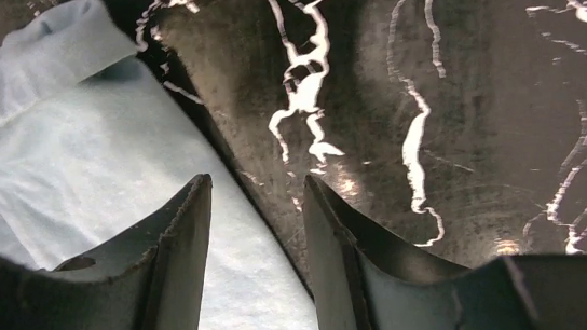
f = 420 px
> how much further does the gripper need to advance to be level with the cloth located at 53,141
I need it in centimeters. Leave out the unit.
1.7
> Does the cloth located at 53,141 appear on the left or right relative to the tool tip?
left
